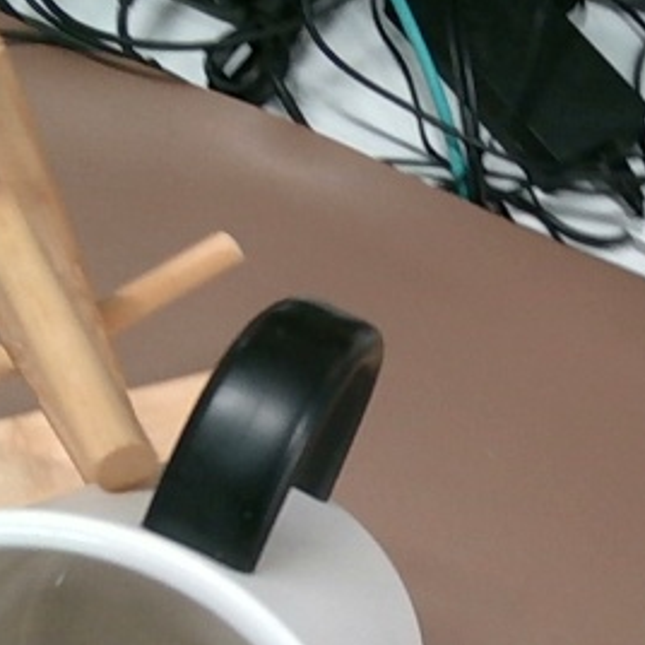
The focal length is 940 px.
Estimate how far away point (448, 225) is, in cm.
56.3
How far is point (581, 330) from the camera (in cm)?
55.6
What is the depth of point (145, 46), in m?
0.570
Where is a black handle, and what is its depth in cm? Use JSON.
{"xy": [275, 419], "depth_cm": 12.3}
